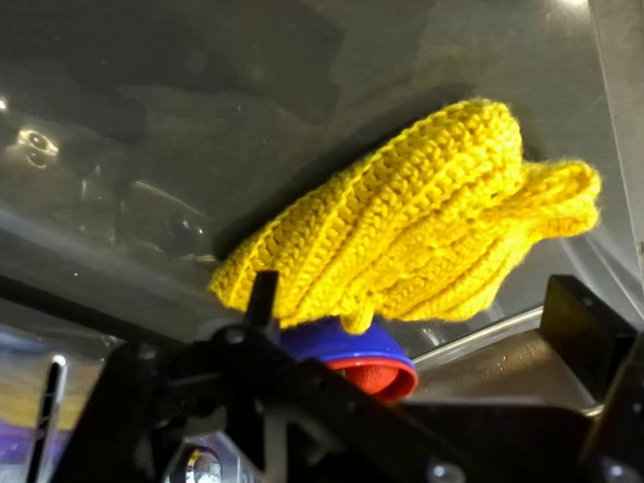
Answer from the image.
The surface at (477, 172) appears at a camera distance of 0.22 meters.
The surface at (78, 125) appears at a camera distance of 0.21 meters.
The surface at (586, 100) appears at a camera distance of 0.26 meters.
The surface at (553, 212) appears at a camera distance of 0.22 meters.
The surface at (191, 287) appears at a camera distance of 0.32 meters.
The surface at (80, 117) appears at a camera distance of 0.21 meters.
